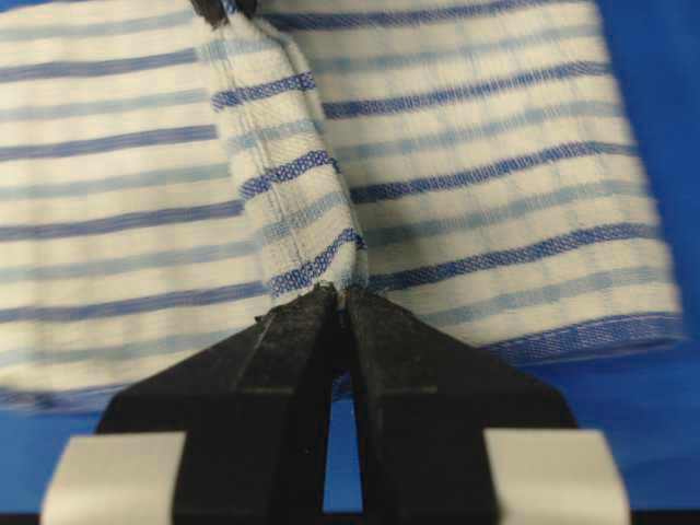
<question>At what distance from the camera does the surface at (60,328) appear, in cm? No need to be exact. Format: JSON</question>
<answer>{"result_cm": 20}</answer>
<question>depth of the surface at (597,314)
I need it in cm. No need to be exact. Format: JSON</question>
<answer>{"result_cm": 20}</answer>
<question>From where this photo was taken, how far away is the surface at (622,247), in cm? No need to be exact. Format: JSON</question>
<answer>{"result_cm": 20}</answer>
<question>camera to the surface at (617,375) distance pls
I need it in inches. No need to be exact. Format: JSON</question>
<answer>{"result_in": 8}</answer>
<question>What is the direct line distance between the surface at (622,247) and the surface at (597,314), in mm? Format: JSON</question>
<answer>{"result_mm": 21}</answer>
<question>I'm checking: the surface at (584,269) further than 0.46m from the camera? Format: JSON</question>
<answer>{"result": false}</answer>
